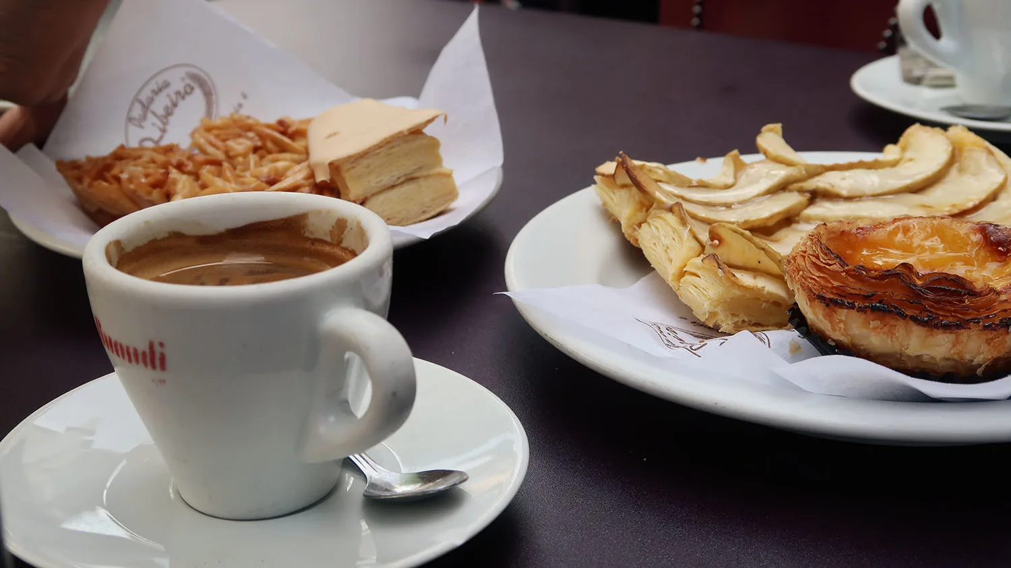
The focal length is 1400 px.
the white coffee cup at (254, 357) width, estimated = 6.9 cm
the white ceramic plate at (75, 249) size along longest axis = 15.8 cm
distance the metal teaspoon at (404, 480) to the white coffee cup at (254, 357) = 4.7 cm
